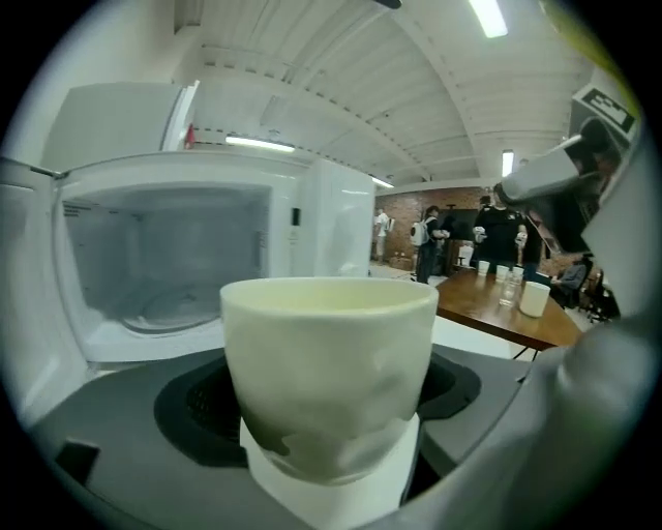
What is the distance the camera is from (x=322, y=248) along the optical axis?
18.0 cm

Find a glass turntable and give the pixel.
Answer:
(176, 305)

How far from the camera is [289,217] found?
0.191 metres

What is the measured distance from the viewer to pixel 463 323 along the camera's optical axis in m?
0.336

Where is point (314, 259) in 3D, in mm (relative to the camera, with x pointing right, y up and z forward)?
(-19, 6, 177)

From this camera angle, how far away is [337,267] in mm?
198

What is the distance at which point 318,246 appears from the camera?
17.7 cm

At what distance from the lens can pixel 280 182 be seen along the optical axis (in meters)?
0.173

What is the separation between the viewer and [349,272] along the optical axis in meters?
0.208

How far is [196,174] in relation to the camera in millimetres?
121

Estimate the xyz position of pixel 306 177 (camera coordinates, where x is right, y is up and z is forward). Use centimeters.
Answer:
(-3.1, 10.8, 17.8)
